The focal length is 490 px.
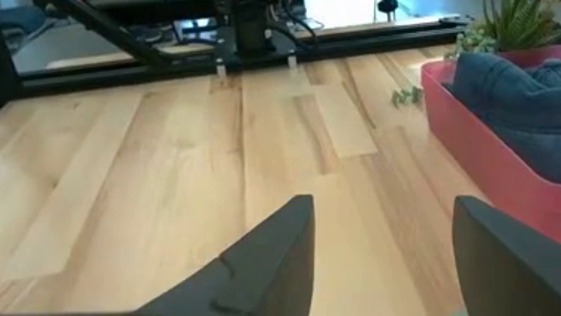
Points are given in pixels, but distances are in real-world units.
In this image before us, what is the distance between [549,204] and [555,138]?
78 millimetres

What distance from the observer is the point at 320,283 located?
0.335m

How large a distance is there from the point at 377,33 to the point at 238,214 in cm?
49.7

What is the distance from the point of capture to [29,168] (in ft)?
1.806

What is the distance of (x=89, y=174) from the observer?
519 millimetres

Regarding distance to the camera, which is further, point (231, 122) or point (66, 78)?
point (66, 78)

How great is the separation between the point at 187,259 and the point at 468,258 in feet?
1.023

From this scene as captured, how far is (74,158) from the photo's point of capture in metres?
0.558

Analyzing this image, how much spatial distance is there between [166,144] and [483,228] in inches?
19.78

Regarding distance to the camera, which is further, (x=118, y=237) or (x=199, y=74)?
(x=199, y=74)

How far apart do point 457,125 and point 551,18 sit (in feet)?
0.674

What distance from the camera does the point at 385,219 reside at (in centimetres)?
38.7

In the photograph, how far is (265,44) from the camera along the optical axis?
29.41 inches

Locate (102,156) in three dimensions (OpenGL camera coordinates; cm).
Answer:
(-18.9, 0.3, -55.3)

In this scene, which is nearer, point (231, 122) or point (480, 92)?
point (480, 92)

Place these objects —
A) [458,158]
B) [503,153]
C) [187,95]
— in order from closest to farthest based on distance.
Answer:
[503,153]
[458,158]
[187,95]

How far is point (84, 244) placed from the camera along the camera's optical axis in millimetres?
415

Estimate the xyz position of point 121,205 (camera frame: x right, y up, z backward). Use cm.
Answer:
(-13.9, -4.2, -45.9)

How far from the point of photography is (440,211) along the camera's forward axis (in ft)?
1.260

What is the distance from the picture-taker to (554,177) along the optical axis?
1.132 ft

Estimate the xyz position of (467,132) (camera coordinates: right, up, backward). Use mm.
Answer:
(162, 22, -403)

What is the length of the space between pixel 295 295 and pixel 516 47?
20.48 inches

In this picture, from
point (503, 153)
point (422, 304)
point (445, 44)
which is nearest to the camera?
point (422, 304)
